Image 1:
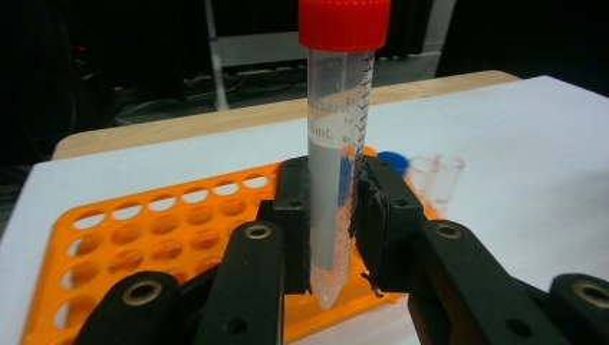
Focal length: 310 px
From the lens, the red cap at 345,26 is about 2.4 inches away.
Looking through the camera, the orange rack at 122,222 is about 7.9 inches away.
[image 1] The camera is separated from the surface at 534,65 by 41.8 inches.
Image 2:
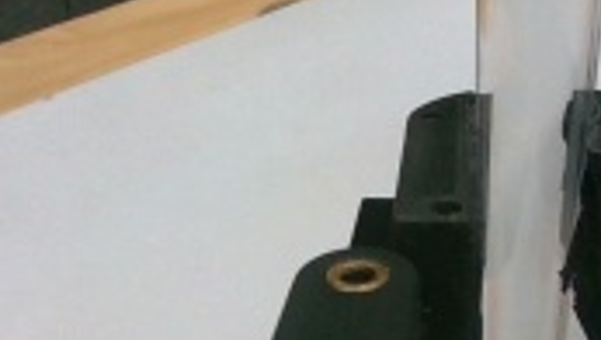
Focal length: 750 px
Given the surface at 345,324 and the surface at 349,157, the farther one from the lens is the surface at 349,157.
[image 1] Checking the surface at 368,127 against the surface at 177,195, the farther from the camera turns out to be the surface at 368,127.
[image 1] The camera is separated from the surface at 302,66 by 89.1 inches.
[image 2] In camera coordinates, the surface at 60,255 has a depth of 12.0 inches.
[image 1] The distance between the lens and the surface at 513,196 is 12.1 inches.
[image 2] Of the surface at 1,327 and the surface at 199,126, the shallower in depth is the surface at 1,327.
